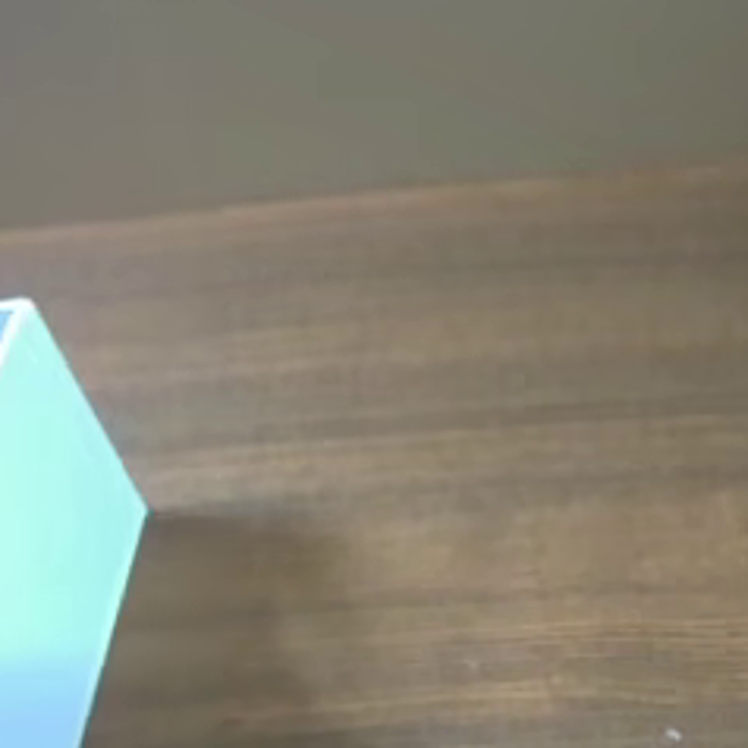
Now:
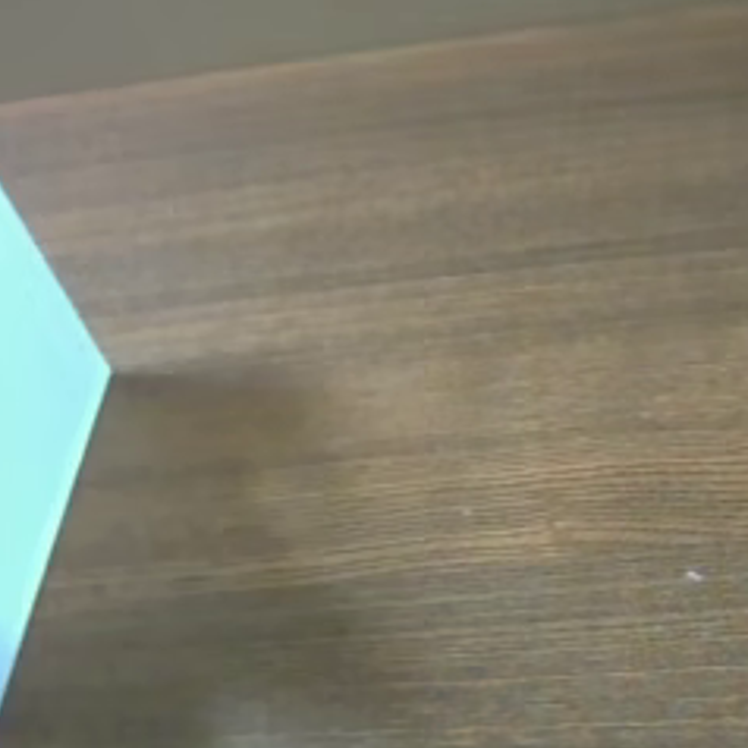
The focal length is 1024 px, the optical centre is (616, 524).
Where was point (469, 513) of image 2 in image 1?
[476, 667]
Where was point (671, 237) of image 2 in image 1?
[657, 400]
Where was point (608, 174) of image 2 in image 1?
[601, 333]
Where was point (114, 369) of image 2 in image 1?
[150, 509]
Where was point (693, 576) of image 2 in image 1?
[673, 735]
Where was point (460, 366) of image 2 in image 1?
[467, 520]
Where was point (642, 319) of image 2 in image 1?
[631, 481]
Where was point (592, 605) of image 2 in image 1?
out of view
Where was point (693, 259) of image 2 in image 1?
[676, 423]
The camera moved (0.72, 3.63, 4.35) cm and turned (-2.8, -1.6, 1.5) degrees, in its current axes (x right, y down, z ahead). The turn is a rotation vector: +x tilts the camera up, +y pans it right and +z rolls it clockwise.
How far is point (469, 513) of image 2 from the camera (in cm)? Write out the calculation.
Same point in image 1: (476, 667)
Lens distortion: small
Without the rotation = (476, 667) rotated by (2.8, 1.6, -1.5) degrees = (509, 619)
Shift in y = 619 − 513 = 106 px
Pixels from centre = 619 − 524 = 95 px
Depth = (focal length × move down − pixels from centre × move ahead) / shift = (1024 × 3.63 − 95 × 4.35) / 106 = (3717.12 − 413.25) / 106 = 3303.87 / 106 = 31.2 cm
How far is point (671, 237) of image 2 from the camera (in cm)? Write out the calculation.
Same point in image 1: (657, 400)
Lens distortion: small
Without the rotation = (657, 400) rotated by (2.8, 1.6, -1.5) degrees = (682, 347)
Shift in y = 347 − 237 = 110 px
Pixels from centre = 347 − 524 = -177 px
Depth = (focal length × move down − pixels from centre × move ahead) / shift = (1024 × 3.63 − (-177) × 4.35) / 110 = (3717.12 − (-769.95)) / 110 = 4487.07 / 110 = 40.8 cm
